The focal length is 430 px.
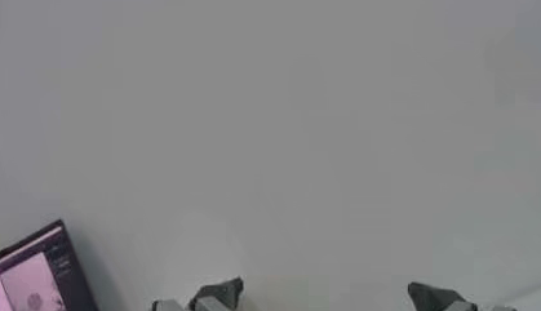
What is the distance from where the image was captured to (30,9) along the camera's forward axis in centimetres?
79.1

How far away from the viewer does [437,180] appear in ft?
2.133

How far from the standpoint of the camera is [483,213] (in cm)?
63.7

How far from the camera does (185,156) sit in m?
0.753

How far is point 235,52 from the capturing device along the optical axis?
70.9cm

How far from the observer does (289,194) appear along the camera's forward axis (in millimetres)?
714

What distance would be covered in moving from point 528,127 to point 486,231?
0.173 metres

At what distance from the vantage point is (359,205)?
68.6cm

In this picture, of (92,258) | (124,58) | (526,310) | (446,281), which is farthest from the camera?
(92,258)

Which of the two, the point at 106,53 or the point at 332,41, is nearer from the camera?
the point at 332,41

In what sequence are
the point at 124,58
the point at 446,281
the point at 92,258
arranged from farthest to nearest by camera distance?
the point at 92,258 → the point at 124,58 → the point at 446,281

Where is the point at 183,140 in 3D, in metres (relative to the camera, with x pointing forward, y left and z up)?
(0.750, 0.146, 0.025)

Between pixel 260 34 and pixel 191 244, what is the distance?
0.382 meters

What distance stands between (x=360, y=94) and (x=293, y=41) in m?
0.135

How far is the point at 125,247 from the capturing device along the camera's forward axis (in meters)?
0.805

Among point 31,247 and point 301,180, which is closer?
point 301,180

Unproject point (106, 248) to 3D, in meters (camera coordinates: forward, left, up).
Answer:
(0.816, 0.305, -0.175)

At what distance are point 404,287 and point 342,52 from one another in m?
0.396

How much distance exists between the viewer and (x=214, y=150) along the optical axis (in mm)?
738

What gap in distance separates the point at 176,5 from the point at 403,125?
0.416m

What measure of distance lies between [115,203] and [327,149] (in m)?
0.403

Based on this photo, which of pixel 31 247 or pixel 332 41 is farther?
pixel 31 247

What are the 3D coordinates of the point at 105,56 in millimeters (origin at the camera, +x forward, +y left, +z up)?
(767, 281, 169)
